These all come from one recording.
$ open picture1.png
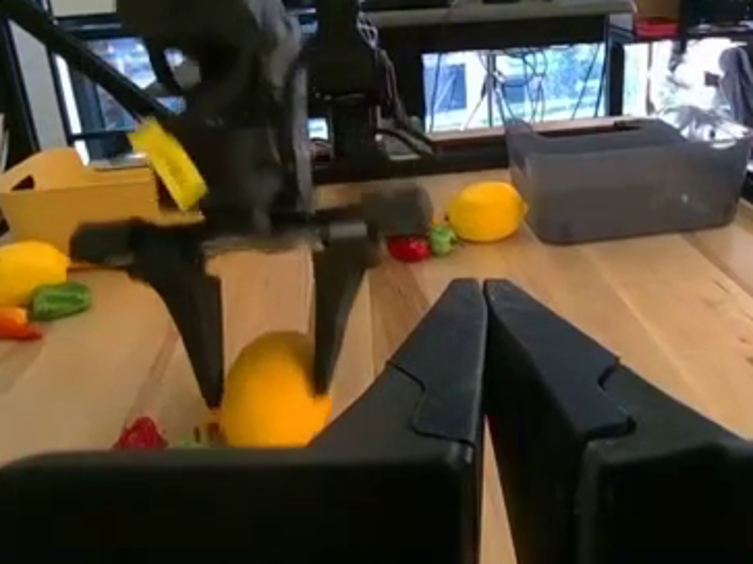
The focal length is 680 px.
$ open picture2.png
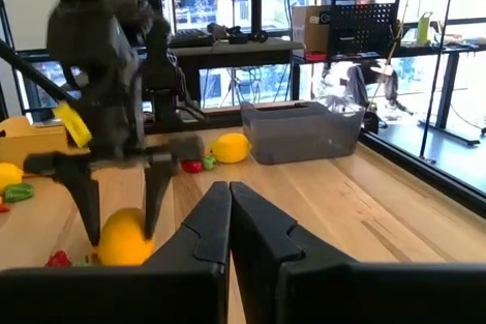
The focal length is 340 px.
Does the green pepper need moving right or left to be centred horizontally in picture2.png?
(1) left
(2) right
2

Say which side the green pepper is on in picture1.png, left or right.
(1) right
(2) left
2

